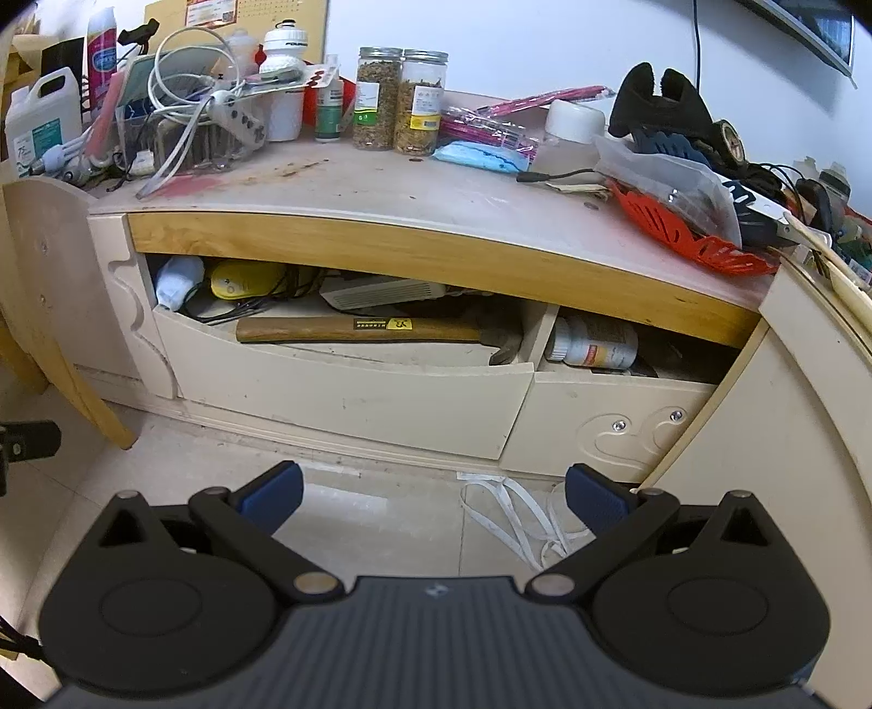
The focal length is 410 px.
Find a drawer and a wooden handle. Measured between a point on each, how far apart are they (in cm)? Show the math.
Drawer: pixel (449, 409), depth: about 44.2 cm
Wooden handle: pixel (331, 328), depth: about 42.3 cm
Difference in the image plane: about 15.4 cm
Depth difference = 44.2 - 42.3 = 1.9 cm
Straight-line distance = sqrt(difference in the image plane^2 + depth difference^2) = sqrt(15.4^2 + 1.9^2) = 15.5 cm
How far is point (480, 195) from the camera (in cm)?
36.8
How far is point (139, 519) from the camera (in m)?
0.063
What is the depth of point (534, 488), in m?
0.534
